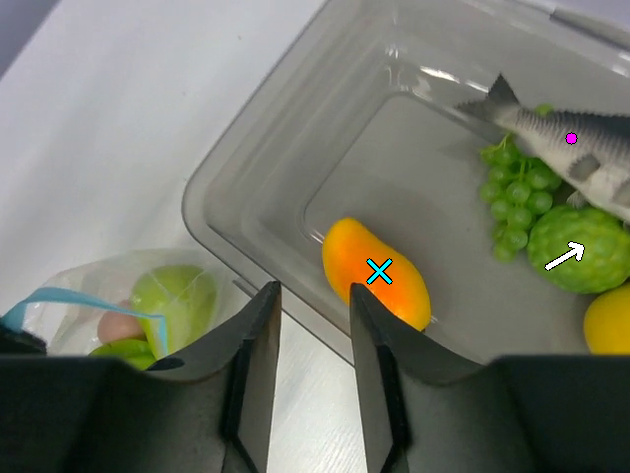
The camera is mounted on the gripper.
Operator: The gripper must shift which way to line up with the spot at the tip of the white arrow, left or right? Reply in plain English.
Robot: Horizontally, the spot at the tip of the white arrow is offset from the gripper to the right.
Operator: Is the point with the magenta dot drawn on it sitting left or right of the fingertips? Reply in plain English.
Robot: To grasp the point with the magenta dot drawn on it, the jaws have to slide right.
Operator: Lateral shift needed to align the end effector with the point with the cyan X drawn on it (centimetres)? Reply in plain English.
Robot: Lining my fingers up with the point with the cyan X drawn on it takes a sideways move of 5.0 cm right.
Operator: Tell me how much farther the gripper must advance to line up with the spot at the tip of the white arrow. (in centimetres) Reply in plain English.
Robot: Along where the gripper points, the separation between its tips and the spot at the tip of the white arrow is 9.4 cm.
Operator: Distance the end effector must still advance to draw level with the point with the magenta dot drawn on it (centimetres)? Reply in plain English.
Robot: For the fingertips to be even with the point with the magenta dot drawn on it, the arm must advance 16.0 cm.
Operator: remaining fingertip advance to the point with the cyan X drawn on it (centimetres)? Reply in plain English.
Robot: The point with the cyan X drawn on it lies ahead of the gripper tips, along the gripper axis, by 9.6 cm.
